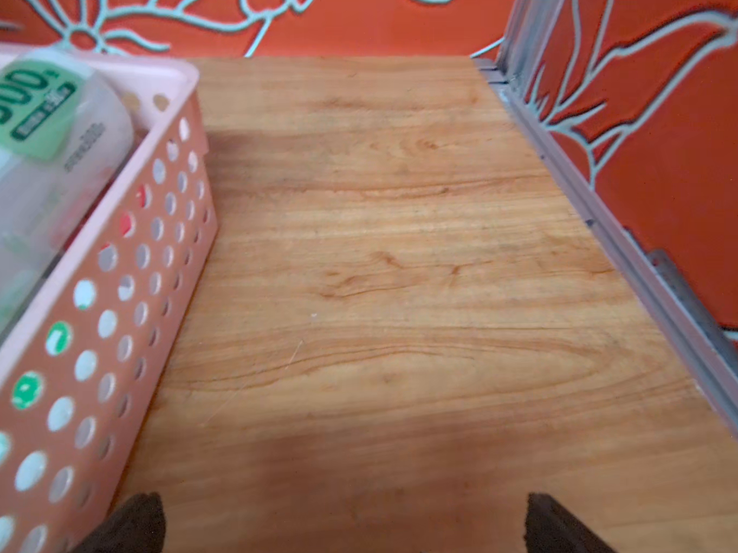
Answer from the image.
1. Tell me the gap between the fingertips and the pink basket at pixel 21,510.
About 8.6 centimeters.
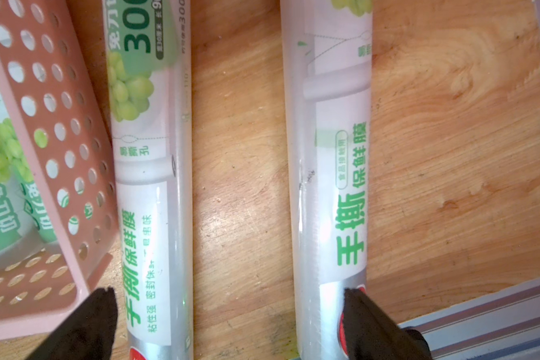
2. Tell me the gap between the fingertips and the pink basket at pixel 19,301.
About 13.6 centimeters.
